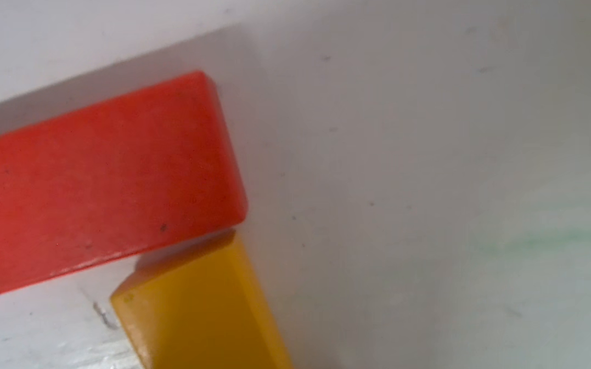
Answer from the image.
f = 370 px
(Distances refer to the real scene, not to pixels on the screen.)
What distance separates pixel x=324, y=188 from pixel x=288, y=261?
Around 0.7 inches

Tell me the distance between pixel x=581, y=216 and pixel x=273, y=205.
Around 2.9 inches

Tell me the distance from the camera to pixel x=288, y=261.
Around 3.6 inches

Kindly provide the distance between pixel x=448, y=57 and pixel x=494, y=363.
Around 2.9 inches

Judge whether pixel x=494, y=363 lies more than 7 inches away from the camera.
No

Work out how far pixel x=448, y=57 is from the camera's viewpoint.
Around 3.4 inches

Report the depth value at pixel x=324, y=188.
Around 3.5 inches

please estimate depth for pixel x=454, y=63
Around 3.5 inches

